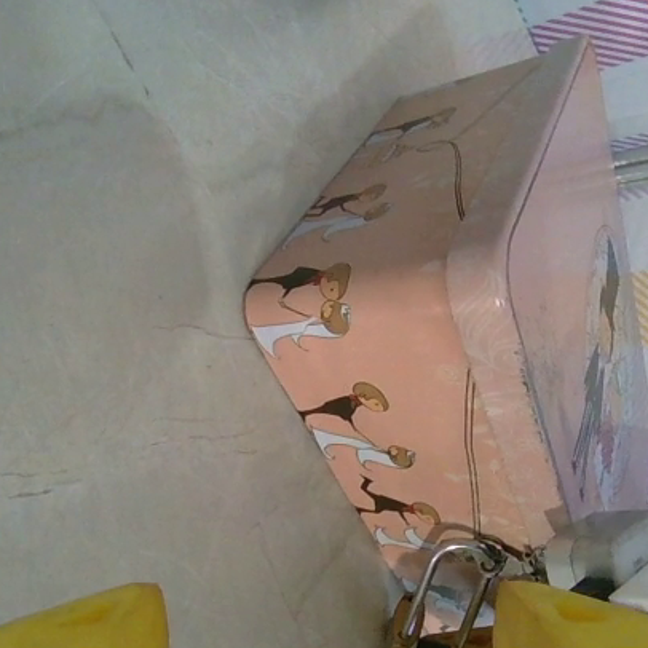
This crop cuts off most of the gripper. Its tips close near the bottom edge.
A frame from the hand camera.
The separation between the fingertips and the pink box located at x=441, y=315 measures 92 mm.
